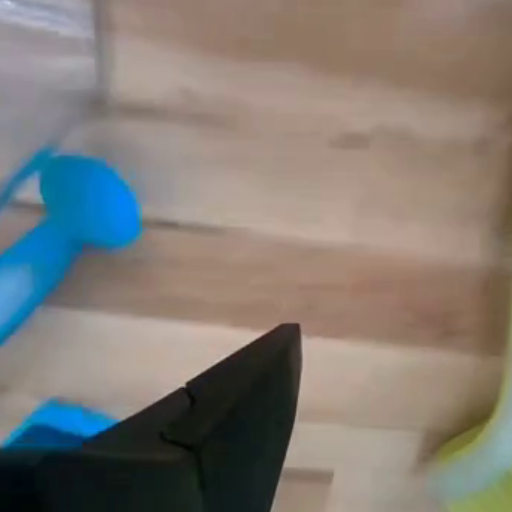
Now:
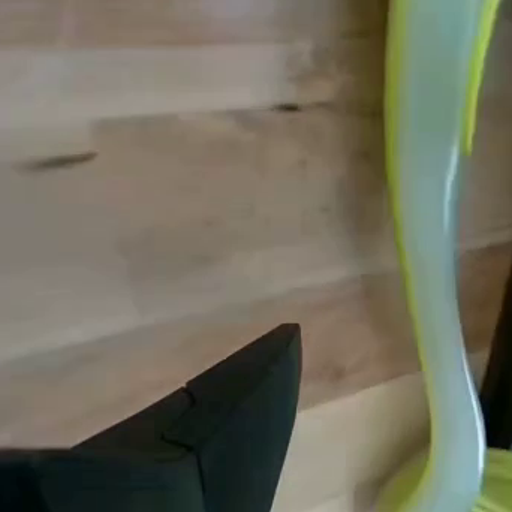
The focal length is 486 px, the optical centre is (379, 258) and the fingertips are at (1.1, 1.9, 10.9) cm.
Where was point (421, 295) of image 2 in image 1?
out of view
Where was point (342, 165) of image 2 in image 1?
[502, 189]
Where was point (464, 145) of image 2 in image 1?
out of view
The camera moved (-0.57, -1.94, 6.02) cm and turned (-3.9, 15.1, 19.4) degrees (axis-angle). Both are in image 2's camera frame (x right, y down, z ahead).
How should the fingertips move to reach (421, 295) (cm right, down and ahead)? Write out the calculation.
Match in image 1: out of view, so can't triangulate
Estimated depth ≈ 11.4 cm
Right of the camera = (x − centre x) × depth / focal length = (421 − 379) × 11.4 / 486 = 1.0 cm
Down from the camera = (y − centre y) × depth / focal length = (295 − 258) × 11.4 / 486 = 0.9 cm
Offset = (right, down, depth) − fingertips = (1.0, 0.9, 11.4) − (1.1, 1.9, 10.9) = (-0.1, -1.0, 0.5) cm
Would the fingertips close on that exact spot? maybe
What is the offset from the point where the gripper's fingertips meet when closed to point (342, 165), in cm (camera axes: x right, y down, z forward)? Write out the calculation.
Match in image 1: (502, 189)
Lens distortion: small
With the camera's turn undone = (502, 189) rotated by (3.9, -15.1, -19.4) degrees = (340, 142)
Parallax in y = 142 − 165 = -23 px
Pixels from centre = 142 − 258 = -116 px
Depth = (focal length × move down − pixels from centre × move ahead) / parallax = (486 × (-1.94) − (-116) × 6.02) / (-23) = (-942.84 − (-698.32)) / (-23) = -244.52 / (-23) = 10.6 cm
Right of the camera = (x − centre x) × depth / focal length = (342 − 379) × 10.6 / 486 = -0.8 cm
Down from the camera = (y − centre y) × depth / focal length = (165 − 258) × 10.6 / 486 = -2.0 cm
Offset = (right, down, depth) − fingertips = (-0.8, -2.0, 10.6) − (1.1, 1.9, 10.9) = (-1.9, -3.9, -0.3) cm
Would the fingertips close on that exact spot? no
